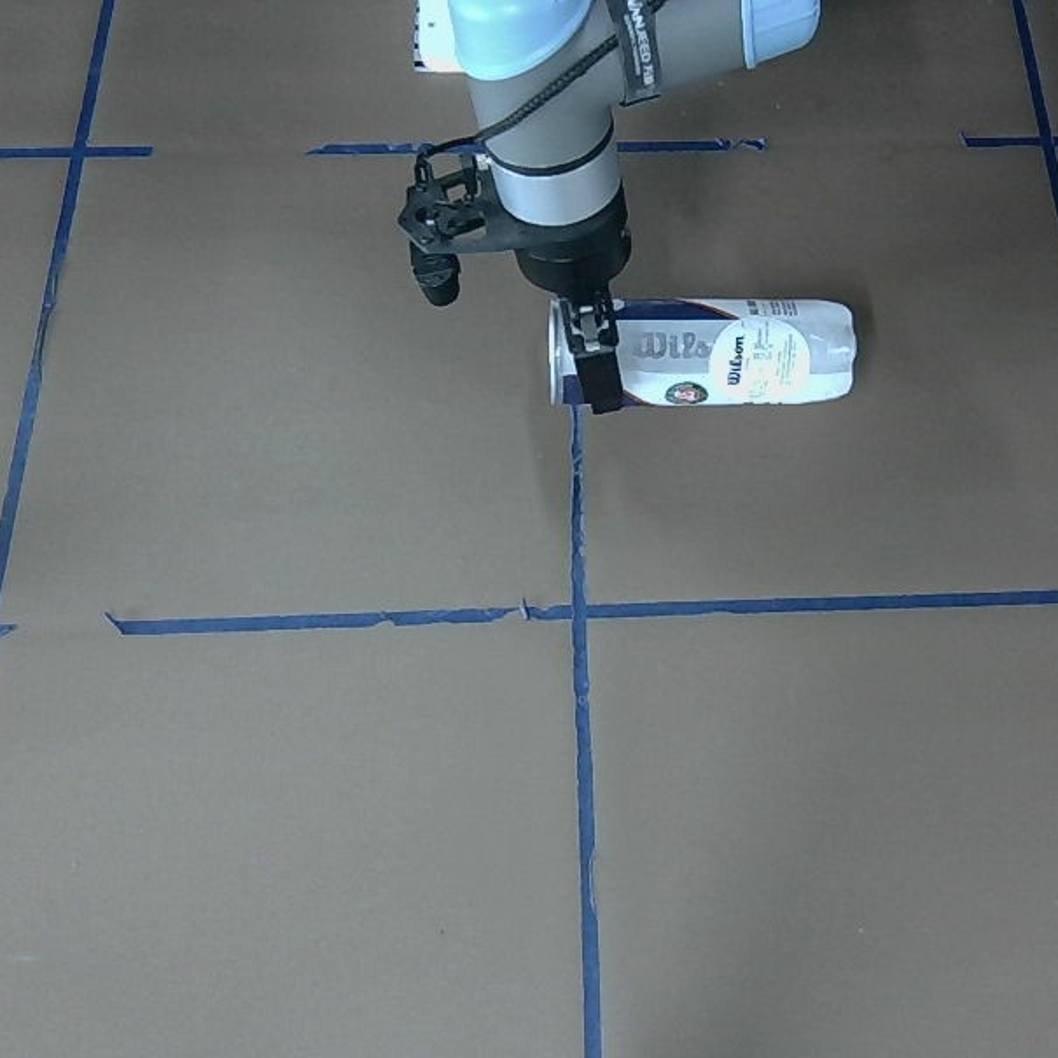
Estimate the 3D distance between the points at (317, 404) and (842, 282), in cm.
41.4
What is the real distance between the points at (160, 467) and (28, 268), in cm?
20.5
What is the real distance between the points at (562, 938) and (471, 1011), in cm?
6.7
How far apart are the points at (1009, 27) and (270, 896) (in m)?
0.914
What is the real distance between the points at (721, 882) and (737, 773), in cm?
6.8
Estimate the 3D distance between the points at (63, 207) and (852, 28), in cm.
67.4
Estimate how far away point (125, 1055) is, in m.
0.711
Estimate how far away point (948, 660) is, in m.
0.835
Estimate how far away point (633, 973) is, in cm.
74.3
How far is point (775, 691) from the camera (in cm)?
81.5
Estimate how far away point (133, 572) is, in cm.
83.2
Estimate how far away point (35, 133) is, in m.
0.971
